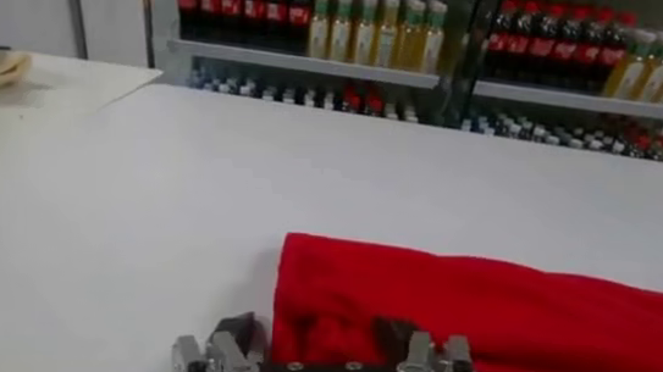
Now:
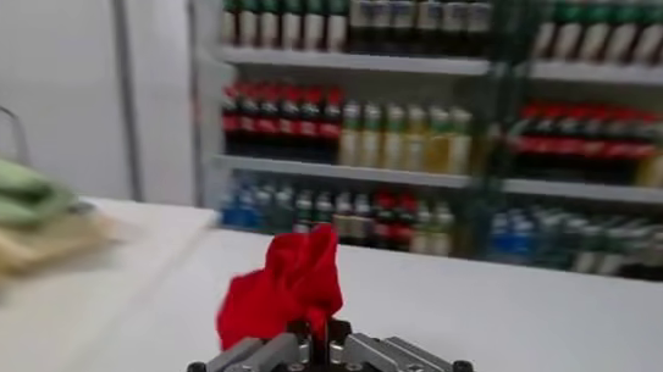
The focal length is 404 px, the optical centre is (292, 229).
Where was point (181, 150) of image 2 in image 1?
[136, 41]
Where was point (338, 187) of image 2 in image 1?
[305, 84]
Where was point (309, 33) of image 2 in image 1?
out of view
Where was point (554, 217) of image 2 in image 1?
[522, 125]
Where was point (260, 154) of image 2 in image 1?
[221, 39]
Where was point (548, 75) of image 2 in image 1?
out of view
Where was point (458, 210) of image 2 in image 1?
[426, 114]
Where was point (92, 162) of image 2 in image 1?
[34, 50]
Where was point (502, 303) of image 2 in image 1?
[458, 160]
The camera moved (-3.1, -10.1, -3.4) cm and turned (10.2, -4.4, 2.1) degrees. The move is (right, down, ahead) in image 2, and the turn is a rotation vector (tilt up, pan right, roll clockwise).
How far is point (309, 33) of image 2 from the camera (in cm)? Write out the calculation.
Match in image 1: out of view, so can't triangulate
Estimated depth ≈ 130.8 cm
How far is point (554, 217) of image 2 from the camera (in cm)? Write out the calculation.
Match in image 1: (522, 125)
Lens distortion: small
With the camera's turn undone = (522, 125) rotated by (-10.2, 4.4, -2.1) degrees = (554, 187)
Parallax in y = 187 - 217 = -30 px
Pixels from centre = 187 - 229 = -42 px
Depth = (focal length * move down - pixels from centre * move ahead) / parallax = (404 * (-10.1) - (-42) * (-3.4)) / (-30) = (-4080.4 - 142.8) / (-30) = -4223.2 / (-30) = 140.8 cm
